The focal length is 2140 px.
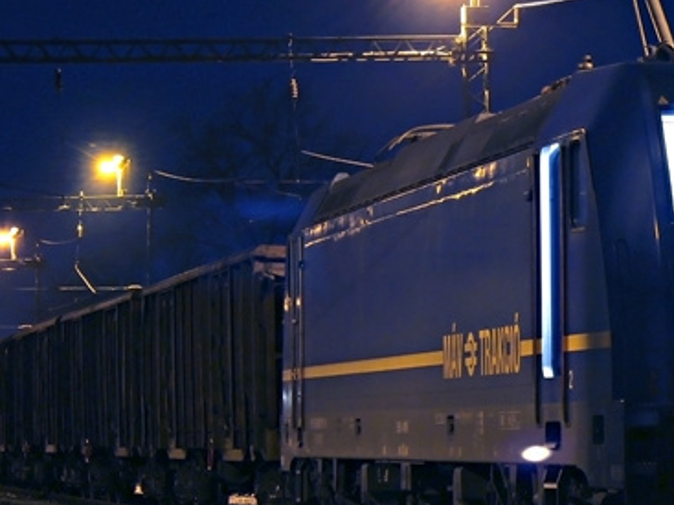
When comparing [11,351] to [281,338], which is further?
[11,351]

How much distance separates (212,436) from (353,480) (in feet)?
21.2

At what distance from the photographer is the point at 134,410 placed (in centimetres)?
3277

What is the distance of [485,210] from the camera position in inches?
614

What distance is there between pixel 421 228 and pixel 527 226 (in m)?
2.83

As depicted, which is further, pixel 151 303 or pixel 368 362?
pixel 151 303

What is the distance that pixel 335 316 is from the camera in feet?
66.3

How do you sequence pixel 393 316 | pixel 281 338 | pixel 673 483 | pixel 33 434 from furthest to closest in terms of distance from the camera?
pixel 33 434 > pixel 281 338 > pixel 393 316 > pixel 673 483

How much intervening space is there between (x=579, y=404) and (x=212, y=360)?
13.9 metres

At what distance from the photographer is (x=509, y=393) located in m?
14.9

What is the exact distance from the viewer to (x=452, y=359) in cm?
1632

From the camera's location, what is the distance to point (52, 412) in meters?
40.9

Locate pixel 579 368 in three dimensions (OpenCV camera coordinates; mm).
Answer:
(1525, 731, 13417)

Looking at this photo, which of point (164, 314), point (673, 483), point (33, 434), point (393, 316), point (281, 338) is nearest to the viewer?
point (673, 483)

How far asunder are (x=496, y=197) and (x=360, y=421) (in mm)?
4432

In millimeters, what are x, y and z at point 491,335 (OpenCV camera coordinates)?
(1107, 595, 15336)

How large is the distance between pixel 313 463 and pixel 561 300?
8.43 m

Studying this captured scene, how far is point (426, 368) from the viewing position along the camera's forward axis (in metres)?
17.0

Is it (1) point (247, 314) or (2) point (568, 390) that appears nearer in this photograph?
(2) point (568, 390)

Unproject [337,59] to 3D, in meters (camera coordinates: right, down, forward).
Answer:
(0.00, -3.00, 33.24)

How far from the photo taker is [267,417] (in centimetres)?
2408

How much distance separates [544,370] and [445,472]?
3.57 meters

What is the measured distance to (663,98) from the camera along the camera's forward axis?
1332cm
